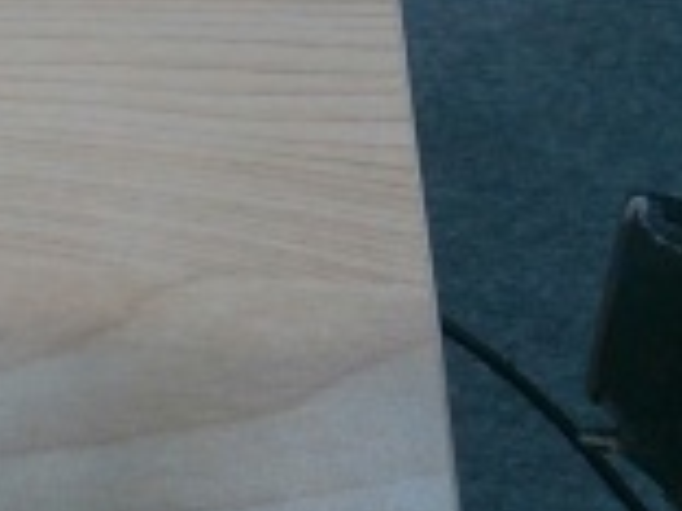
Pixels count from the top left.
How far is pixel <417, 294> from me, looking through this camera (mm)?
=> The camera depth at pixel <417, 294> is 150 millimetres.
How far is pixel <181, 216> from me, looking through this camera (mm)?
=> The distance from the camera to pixel <181, 216> is 152 millimetres.
what is distance between pixel <181, 216> and pixel <338, 299>
I need it in mm.
=> The segment joining pixel <181, 216> and pixel <338, 299> has a length of 28 millimetres.
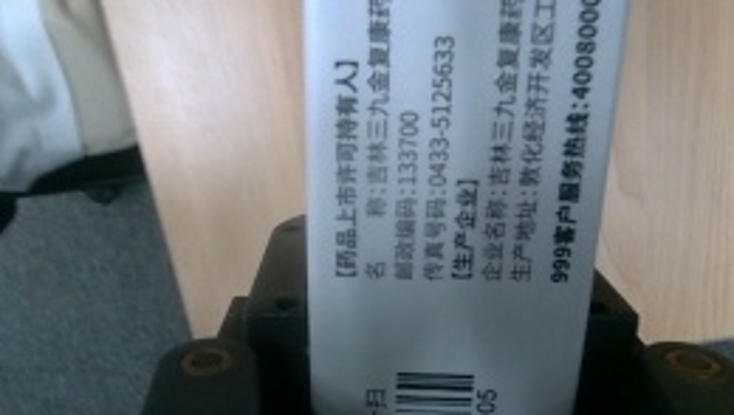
How far is pixel <619, 247> from me, looking through this camera (mm)?
=> The camera depth at pixel <619, 247> is 338 millimetres.
How far is pixel <410, 173> from me, looking through this camera (mm)?
=> The distance from the camera to pixel <410, 173> is 65 millimetres.
what is distance between pixel <509, 15> and pixel <475, 300>
I need it in mm.
=> The segment joining pixel <509, 15> and pixel <475, 300> has a length of 30 millimetres.
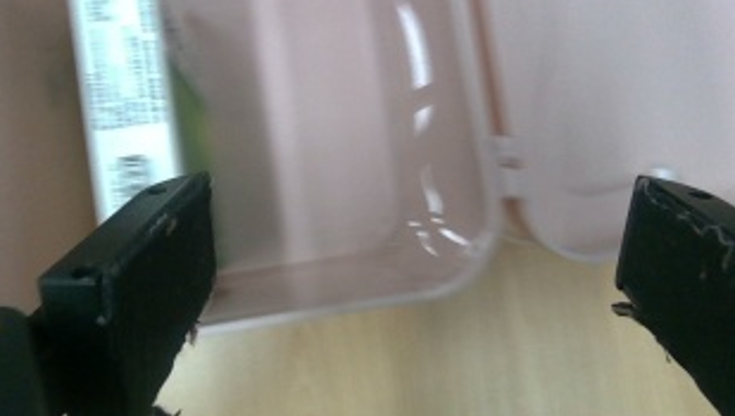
How far is pixel <667, 20> from me, looking through this camera (mm)?
=> The camera depth at pixel <667, 20> is 291 millimetres.
How far is pixel <124, 227> from me, looking through this camera (mm)?
=> The distance from the camera to pixel <124, 227> is 75 millimetres.
what is distance between pixel <667, 20> and pixel <124, 227>
I need it in mm.
=> The segment joining pixel <667, 20> and pixel <124, 227> has a length of 320 millimetres.
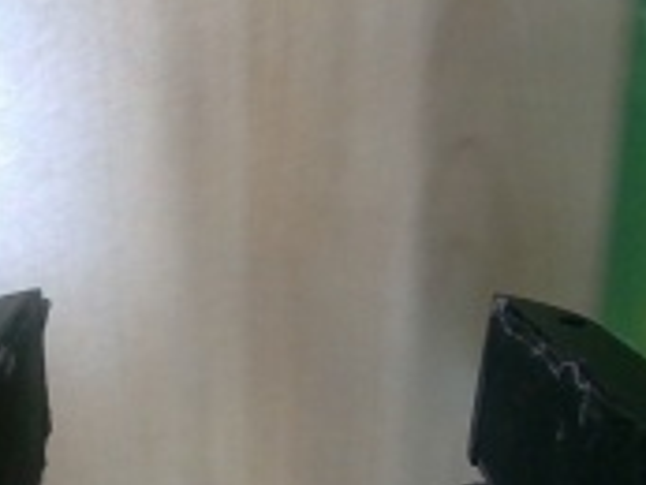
How far is pixel <240, 330> from me, looking through this camera (mm)?
=> The camera depth at pixel <240, 330> is 180 millimetres.
How far is pixel <296, 363> from me, looking through this camera (mm)?
=> The distance from the camera to pixel <296, 363> is 184 millimetres.
what is distance between pixel <599, 35> and pixel <240, 330>
I need it in mm.
=> The segment joining pixel <599, 35> and pixel <240, 330> has a length of 95 millimetres.
